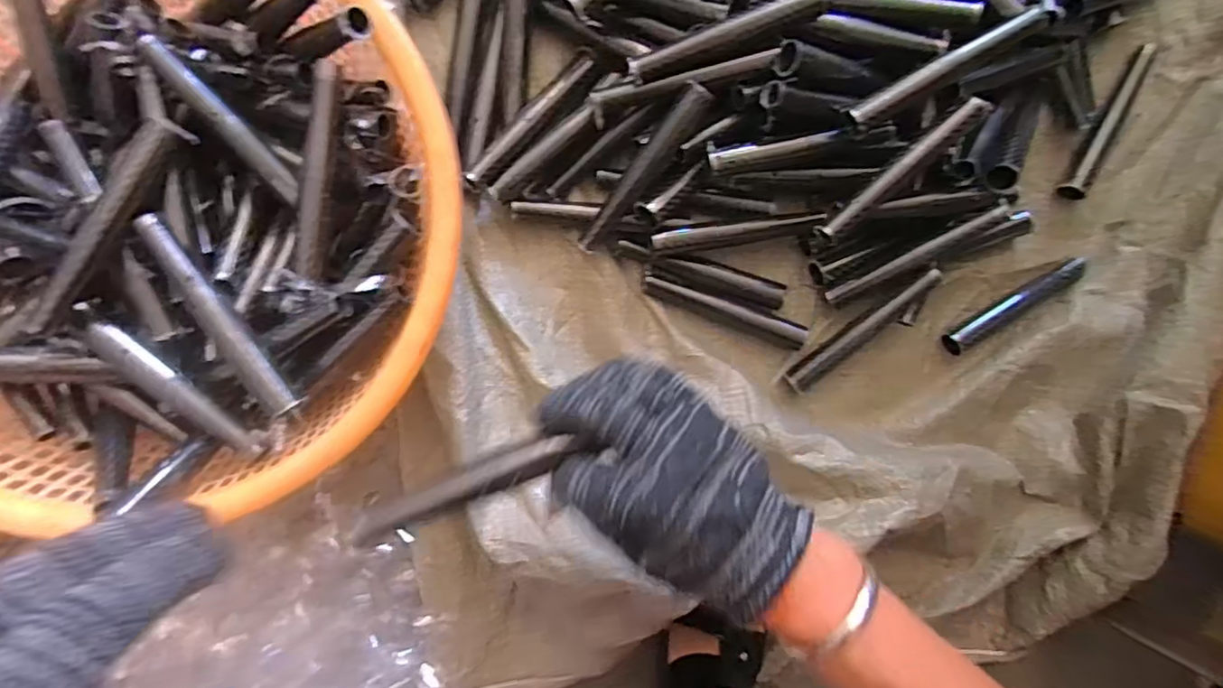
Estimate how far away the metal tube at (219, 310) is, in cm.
40.1
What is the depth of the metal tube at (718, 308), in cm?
54.2
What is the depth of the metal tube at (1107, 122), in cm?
56.7
